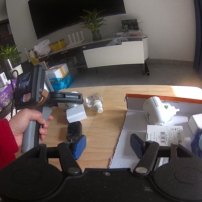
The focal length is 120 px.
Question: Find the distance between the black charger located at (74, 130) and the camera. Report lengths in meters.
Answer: Somewhere near 0.249 meters.

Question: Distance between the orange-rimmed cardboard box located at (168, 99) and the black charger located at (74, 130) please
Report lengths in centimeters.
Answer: Roughly 22.4 centimeters in a straight line.

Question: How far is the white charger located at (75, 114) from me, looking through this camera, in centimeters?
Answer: Around 28.8 centimeters.

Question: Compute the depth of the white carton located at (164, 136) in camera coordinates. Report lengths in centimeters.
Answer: It's roughly 17.6 centimeters from the lens.

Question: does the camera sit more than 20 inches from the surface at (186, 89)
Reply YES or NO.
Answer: NO.

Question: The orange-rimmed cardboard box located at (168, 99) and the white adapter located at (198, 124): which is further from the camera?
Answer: The orange-rimmed cardboard box is further.

